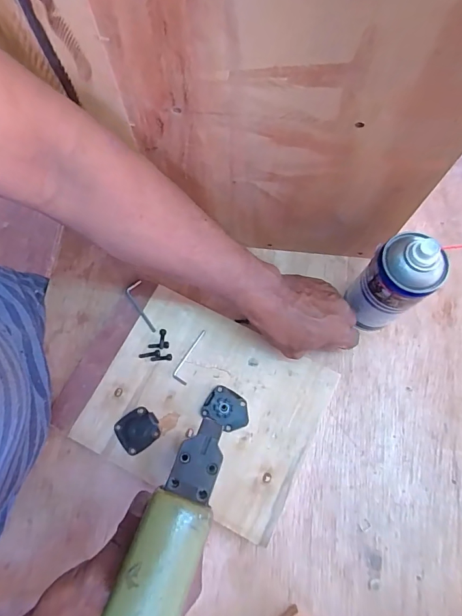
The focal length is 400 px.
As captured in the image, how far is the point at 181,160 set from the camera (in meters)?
0.37

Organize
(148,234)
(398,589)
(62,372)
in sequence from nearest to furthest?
(148,234) < (398,589) < (62,372)

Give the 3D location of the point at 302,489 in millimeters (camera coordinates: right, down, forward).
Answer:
(79, 201, 449)

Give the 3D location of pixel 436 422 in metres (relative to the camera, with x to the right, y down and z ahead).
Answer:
(0.239, 0.134, 0.472)

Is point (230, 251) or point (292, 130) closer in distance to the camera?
point (292, 130)

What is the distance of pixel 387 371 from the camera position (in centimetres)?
48.9

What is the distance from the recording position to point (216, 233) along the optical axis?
0.36 meters

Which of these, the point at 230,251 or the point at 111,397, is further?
the point at 111,397

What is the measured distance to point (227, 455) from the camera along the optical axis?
455mm

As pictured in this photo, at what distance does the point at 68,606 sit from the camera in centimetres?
26.6

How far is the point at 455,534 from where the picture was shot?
1.432 feet

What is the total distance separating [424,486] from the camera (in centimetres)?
45.1

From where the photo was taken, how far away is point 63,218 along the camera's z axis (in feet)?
1.00

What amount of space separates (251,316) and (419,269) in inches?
6.37

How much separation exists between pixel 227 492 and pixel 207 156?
0.35 meters

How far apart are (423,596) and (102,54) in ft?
1.88

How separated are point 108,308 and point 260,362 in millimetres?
202

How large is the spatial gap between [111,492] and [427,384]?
385mm

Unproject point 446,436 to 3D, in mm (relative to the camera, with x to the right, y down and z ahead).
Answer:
(249, 149, 466)

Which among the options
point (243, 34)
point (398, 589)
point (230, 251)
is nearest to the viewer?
point (243, 34)

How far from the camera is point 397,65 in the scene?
0.26 meters

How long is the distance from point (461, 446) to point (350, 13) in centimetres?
44.8

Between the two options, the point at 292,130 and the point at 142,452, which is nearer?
the point at 292,130
